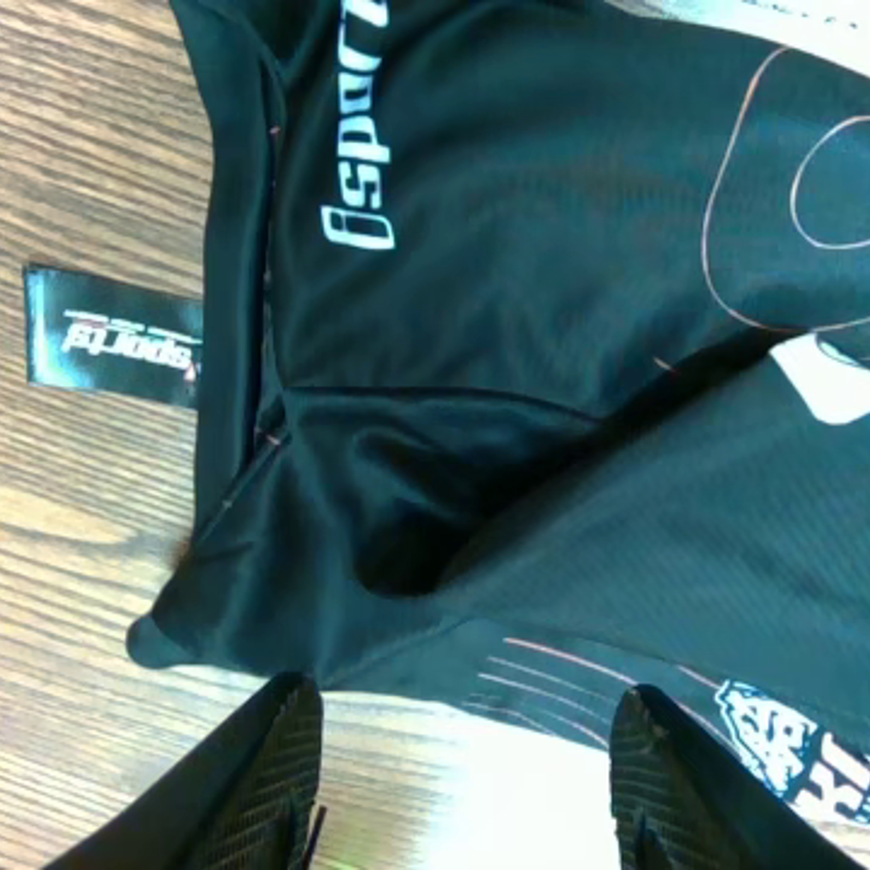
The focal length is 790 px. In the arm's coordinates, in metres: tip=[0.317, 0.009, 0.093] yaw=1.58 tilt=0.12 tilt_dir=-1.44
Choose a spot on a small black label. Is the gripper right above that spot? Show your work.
Small black label: at (112, 329)
Spot straight below the gripper: (519, 399)
Offset right in the picture ~ -0.100 m
Offset up in the picture ~ 0.009 m
Picture right, in the arm's axes = (cos(yaw), sin(yaw)) = (cos(1.58), sin(1.58)) = (-0.009, 1.000)
Picture up, in the arm's axes = (-sin(yaw), cos(yaw)) = (-1.000, -0.009)
Move = offset right * picture right + offset up * picture up = -0.100 * (-0.009, 1.000) + 0.009 * (-1.000, -0.009) = (-0.008, -0.100) m
New position = tip + move = (0.317, 0.009) + (-0.008, -0.100) = (0.309, -0.091) m
Distance to move = sqrt((-0.008)**2 + (-0.100)**2) = 0.100 m
Lined up (within 0.02 m)? 0.100 >= 0.02, so no
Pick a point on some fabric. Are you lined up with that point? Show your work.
Fabric: at (552, 506)
Spot straight below the gripper: (519, 399)
Offset right in the picture ~ 0.009 m
Offset up in the picture ~ -0.023 m
Picture right, in the arm's axes = (cos(yaw), sin(yaw)) = (cos(1.58), sin(1.58)) = (-0.009, 1.000)
Picture up, in the arm's axes = (-sin(yaw), cos(yaw)) = (-1.000, -0.009)
Move = offset right * picture right + offset up * picture up = 0.009 * (-0.009, 1.000) + (-0.023) * (-1.000, -0.009) = (0.023, 0.009) m
New position = tip + move = (0.317, 0.009) + (0.023, 0.009) = (0.340, 0.018) m
Distance to move = sqrt(0.023**2 + 0.009**2) = 0.025 m
Lined up (within 0.02 m)? 0.025 >= 0.02, so no
